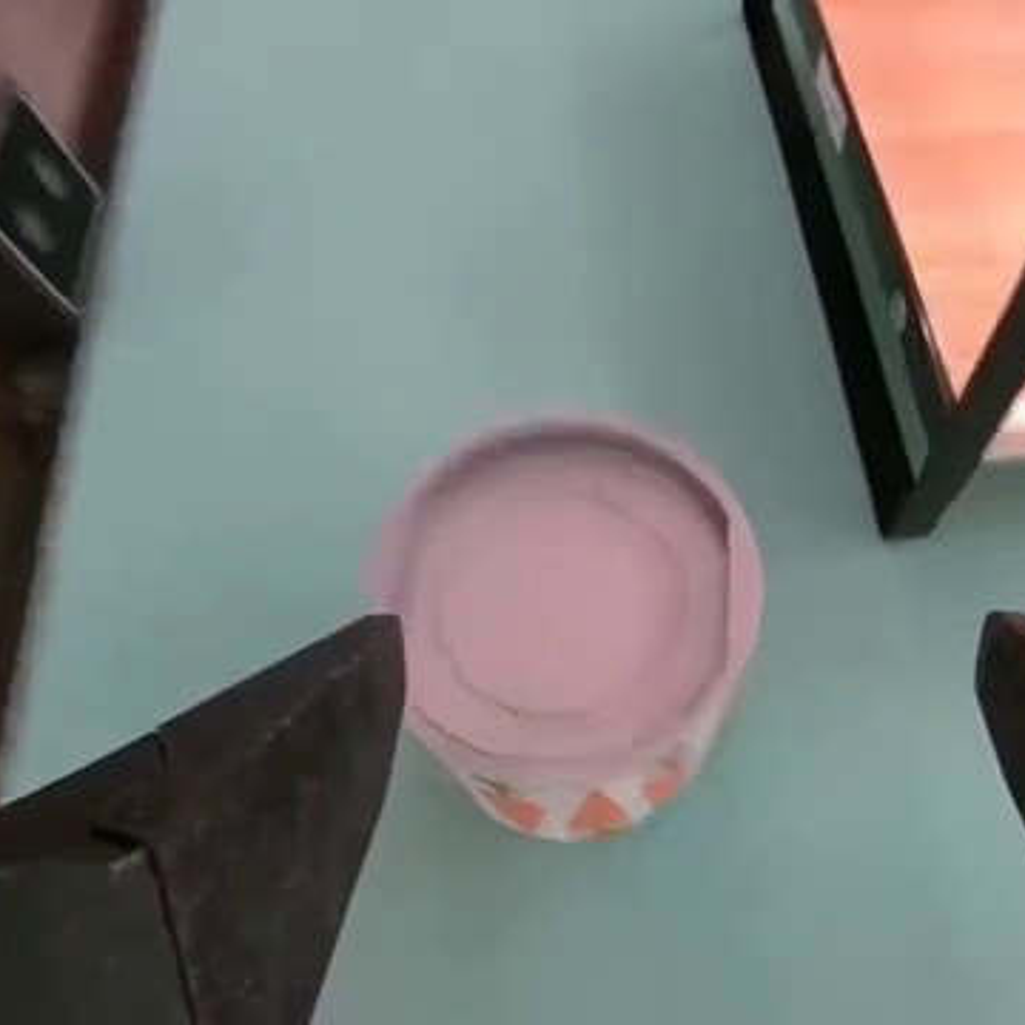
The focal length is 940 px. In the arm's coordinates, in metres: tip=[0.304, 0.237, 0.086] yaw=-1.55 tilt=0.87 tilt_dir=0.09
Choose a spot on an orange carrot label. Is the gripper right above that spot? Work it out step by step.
Orange carrot label: pixel (596, 812)
Where the gripper would land: (714, 782)
Gap right in the picture: about -0.019 m
Gap up in the picture: about -0.007 m
Picture right, in the arm's axes = (cos(yaw), sin(yaw)) = (cos(-1.55), sin(-1.55)) = (0.021, -1.000)
Picture up, in the arm's axes = (-sin(yaw), cos(yaw)) = (1.000, 0.021)
Move = gap right * picture right + gap up * picture up = -0.019 * (0.021, -1.000) + (-0.007) * (1.000, 0.021) = (-0.007, 0.019) m
Target = tip + move = (0.304, 0.237) + (-0.007, 0.019) = (0.297, 0.256) m
Length of the move = sqrt((-0.007)^2 + 0.019^2) = 0.02025 m
Lined up (within 0.02 m)? 0.02025 >= 0.02, so no
